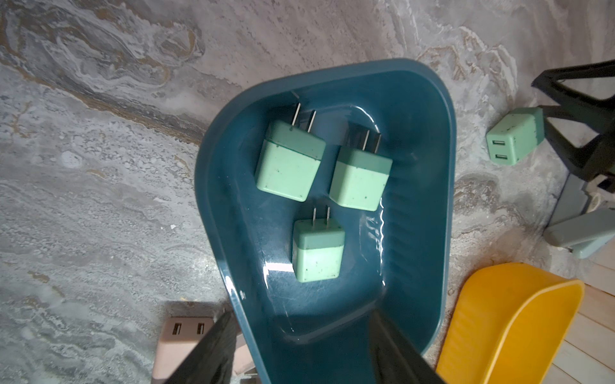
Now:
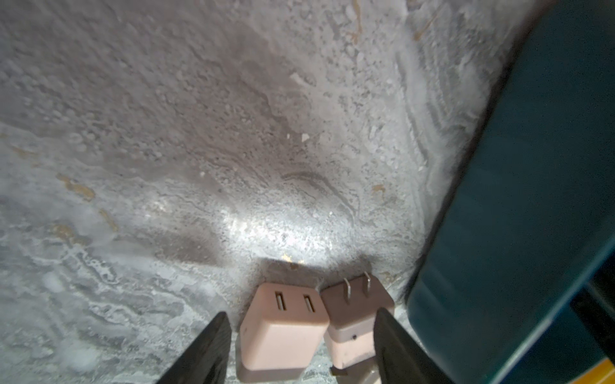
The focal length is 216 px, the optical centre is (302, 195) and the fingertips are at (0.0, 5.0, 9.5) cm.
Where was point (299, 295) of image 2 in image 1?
[194, 324]
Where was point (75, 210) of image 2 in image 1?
[38, 288]
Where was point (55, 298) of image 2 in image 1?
[29, 343]
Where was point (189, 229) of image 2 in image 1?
[110, 289]
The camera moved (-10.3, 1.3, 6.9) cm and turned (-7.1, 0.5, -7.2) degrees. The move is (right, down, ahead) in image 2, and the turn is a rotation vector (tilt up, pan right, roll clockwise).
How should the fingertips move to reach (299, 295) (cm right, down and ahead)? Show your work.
In image 1: (194, 324)
Lens distortion: small
With the camera's turn undone = (194, 324) rotated by (7.1, -0.5, 7.2) degrees = (185, 277)
Shift in x = 185 - 299 = -114 px
Pixels from centre = 185 - 302 = -117 px
Depth = (focal length * move right - pixels from centre * move ahead) / shift = (216 * (-10.3) - (-117) * 6.9) / (-114) = (-2224.8 - (-807.3)) / (-114) = -1417.5 / (-114) = 12.4 cm
Right of the camera ~ -0.2 cm
Down from the camera ~ 5.4 cm
From the fingertips = (right, down, depth) - fingertips = (-0.2, 5.4, 12.4) - (0.0, 5.0, 9.5) = (-0.2, 0.4, 2.9) cm
Between the fingers? no
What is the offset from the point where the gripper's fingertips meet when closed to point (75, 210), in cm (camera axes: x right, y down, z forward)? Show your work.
In image 1: (38, 288)
Lens distortion: small, but non-square pixels can throw off triangulation
Depth by eye ~ 8.2 cm
Right of the camera = (x - centre x) * depth / focal length = (75 - 302) * 8.2 / 216 = -8.6 cm
Down from the camera = (y - centre y) * depth / focal length = (210 - 195) * 8.2 / 216 = 0.6 cm
From the fingertips = (right, down, depth) - fingertips = (-8.6, 0.6, 8.2) - (0.0, 5.0, 9.5) = (-8.6, -4.4, -1.3) cm
Between the fingers? no
